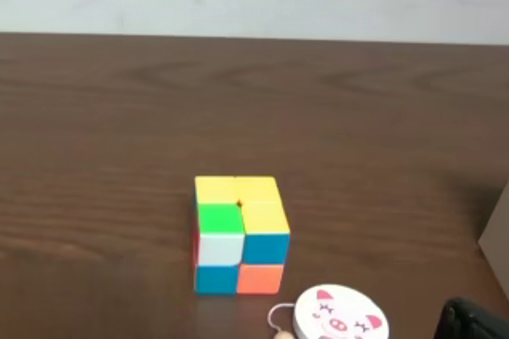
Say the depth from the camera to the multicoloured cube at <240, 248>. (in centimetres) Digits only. 28.5
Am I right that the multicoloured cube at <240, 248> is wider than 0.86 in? Yes
